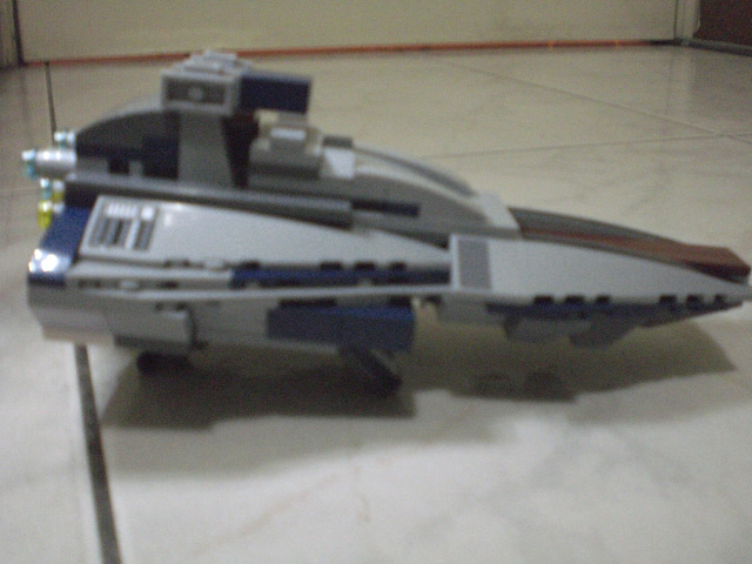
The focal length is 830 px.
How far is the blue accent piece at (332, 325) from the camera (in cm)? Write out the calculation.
Edges: (266, 322), (414, 330)
True size ~ 3.3 cm
Size in the image = sqrt((414 - 266)**2 + (330 - 322)**2) = 148 px
Distance = focal length * true size / size in the image = 830 * 3.3 / 148 = 18.5 cm
